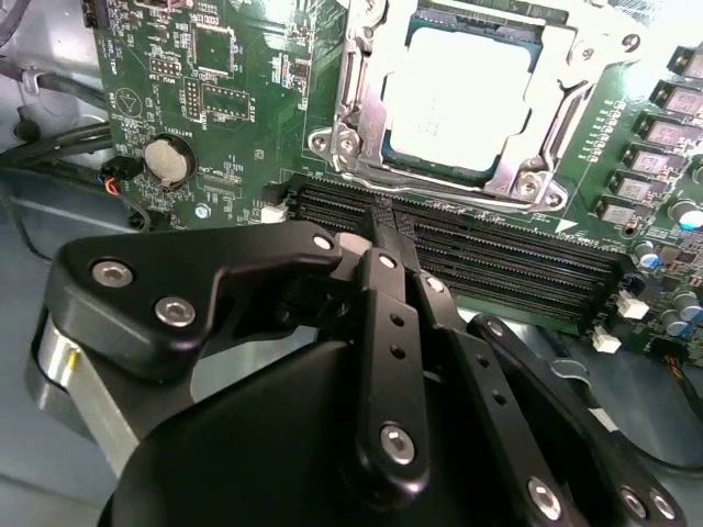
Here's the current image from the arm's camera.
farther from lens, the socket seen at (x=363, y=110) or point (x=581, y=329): point (x=581, y=329)
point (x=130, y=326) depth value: 2.6 inches
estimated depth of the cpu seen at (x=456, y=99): 5.8 inches
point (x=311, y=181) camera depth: 7.2 inches
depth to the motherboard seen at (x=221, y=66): 6.6 inches
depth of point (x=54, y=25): 7.4 inches
